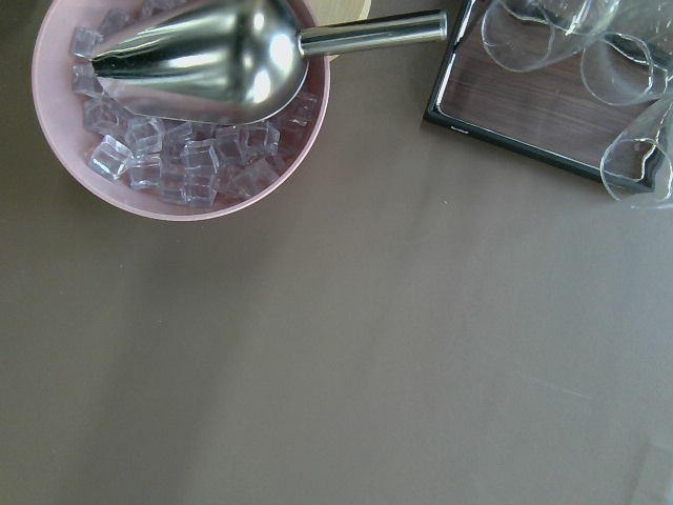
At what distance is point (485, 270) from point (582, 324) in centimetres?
9.8

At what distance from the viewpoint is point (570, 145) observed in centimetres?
42.9

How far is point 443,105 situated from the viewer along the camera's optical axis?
42.4cm

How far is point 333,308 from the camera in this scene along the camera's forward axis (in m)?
0.42

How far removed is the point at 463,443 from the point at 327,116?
1.005 feet

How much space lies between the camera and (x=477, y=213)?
42.6 cm

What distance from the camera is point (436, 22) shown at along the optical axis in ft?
1.00

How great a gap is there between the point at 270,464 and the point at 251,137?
0.885 ft

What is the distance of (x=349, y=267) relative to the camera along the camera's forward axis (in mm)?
419

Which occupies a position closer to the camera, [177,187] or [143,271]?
[177,187]

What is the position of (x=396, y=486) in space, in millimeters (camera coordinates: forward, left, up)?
(414, -50, -201)

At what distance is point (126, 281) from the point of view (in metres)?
0.41

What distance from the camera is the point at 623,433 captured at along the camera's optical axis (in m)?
0.43

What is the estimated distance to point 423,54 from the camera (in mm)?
429

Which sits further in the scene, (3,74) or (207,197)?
(3,74)

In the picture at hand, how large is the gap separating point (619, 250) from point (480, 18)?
241 millimetres

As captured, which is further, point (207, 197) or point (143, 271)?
point (143, 271)

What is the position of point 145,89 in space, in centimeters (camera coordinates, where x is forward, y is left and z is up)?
(32.1, 12.7, 10.6)

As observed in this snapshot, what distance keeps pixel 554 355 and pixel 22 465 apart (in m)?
0.46

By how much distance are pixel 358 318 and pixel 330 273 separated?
0.04m

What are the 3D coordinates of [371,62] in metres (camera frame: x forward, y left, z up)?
(0.427, -0.030, 0.165)
